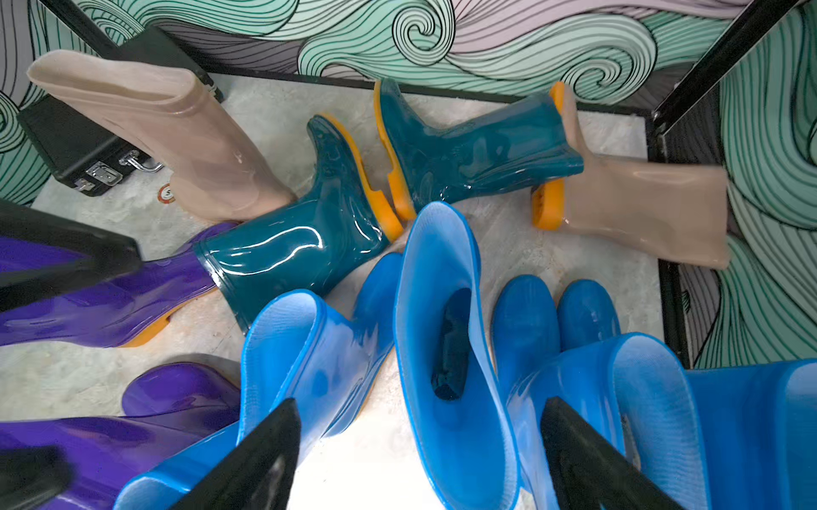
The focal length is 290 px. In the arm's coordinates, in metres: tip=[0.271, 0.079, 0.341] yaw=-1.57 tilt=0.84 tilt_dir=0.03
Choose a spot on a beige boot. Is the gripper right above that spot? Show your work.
Beige boot: pixel (151, 103)
Where the gripper would land: (421, 398)
Error right in the image ≈ -0.245 m
Error up in the image ≈ 0.221 m
Image right, in the arm's axes = (cos(yaw), sin(yaw)) = (cos(-1.57), sin(-1.57)) = (0.001, -1.000)
Image up, in the arm's axes = (-sin(yaw), cos(yaw)) = (1.000, 0.001)
Move = error right × image right + error up × image up = -0.245 × (0.001, -1.000) + 0.221 × (1.000, 0.001) = (0.221, 0.245) m
Goal = tip + move = (0.271, 0.079) + (0.221, 0.245) = (0.492, 0.324) m
Distance to move = √(0.221² + 0.245²) = 0.330 m
Lined up (within 0.02 m)? 0.330 ≥ 0.02, so no
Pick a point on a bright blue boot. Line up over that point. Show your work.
Bright blue boot: pixel (313, 356)
Where the gripper would land: (421, 398)
Error right in the image ≈ -0.067 m
Error up in the image ≈ 0.020 m
Image right, in the arm's axes = (cos(yaw), sin(yaw)) = (cos(-1.57), sin(-1.57)) = (0.001, -1.000)
Image up, in the arm's axes = (-sin(yaw), cos(yaw)) = (1.000, 0.001)
Move = error right × image right + error up × image up = -0.067 × (0.001, -1.000) + 0.020 × (1.000, 0.001) = (0.020, 0.067) m
Goal = tip + move = (0.271, 0.079) + (0.020, 0.067) = (0.291, 0.146) m
Distance to move = √(0.020² + 0.067²) = 0.070 m
Lined up before moving (within 0.02 m)? 0.070 ≥ 0.02, so no
